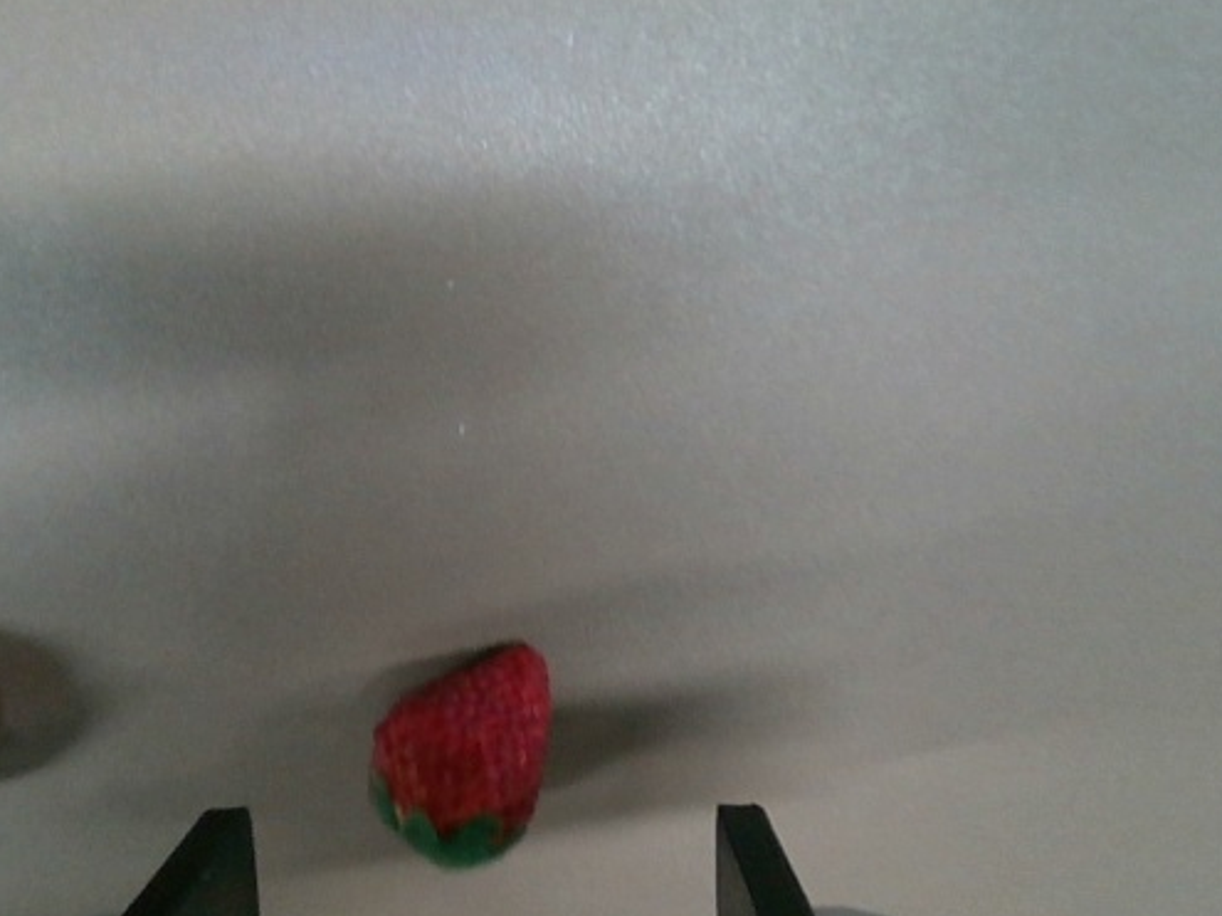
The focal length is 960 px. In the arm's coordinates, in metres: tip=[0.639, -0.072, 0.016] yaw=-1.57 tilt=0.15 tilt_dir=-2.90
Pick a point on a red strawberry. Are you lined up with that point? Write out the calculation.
Red strawberry: at (462, 746)
Spot straight below the gripper: (486, 831)
Gap right in the image ≈ -0.004 m
Gap up in the image ≈ 0.014 m
Image right, in the arm's axes = (cos(yaw), sin(yaw)) = (cos(-1.57), sin(-1.57)) = (0.001, -1.000)
Image up, in the arm's axes = (-sin(yaw), cos(yaw)) = (1.000, 0.001)
Move = gap right * image right + gap up * image up = -0.004 * (0.001, -1.000) + 0.014 * (1.000, 0.001) = (0.014, 0.004) m
New position = tip + move = (0.639, -0.072) + (0.014, 0.004) = (0.653, -0.068) m
Length of the move = sqrt(0.014^2 + 0.004^2) = 0.015 m
Lined up (within 0.02 m)? 0.015 < 0.02, so yes
